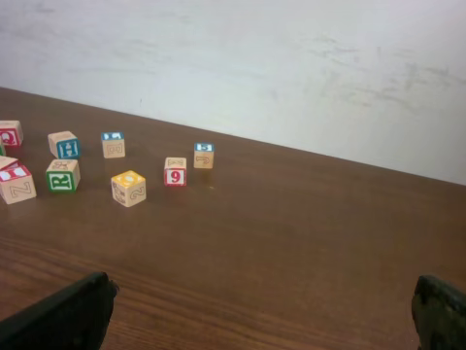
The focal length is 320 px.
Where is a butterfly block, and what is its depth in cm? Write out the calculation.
Position in the image: (129, 193)
Opposite edges: (127, 171), (130, 205)
Apparent size = sqrt((130 - 127)^2 + (205 - 171)^2) = 34 px
Physical size ≈ 4.3 cm
Distance from the camera = focal length * physical size / apparent size = 320 * 4.3 / 34 = 40.5 cm
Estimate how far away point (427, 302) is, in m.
0.087
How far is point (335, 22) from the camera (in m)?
0.519
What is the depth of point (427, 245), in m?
0.420
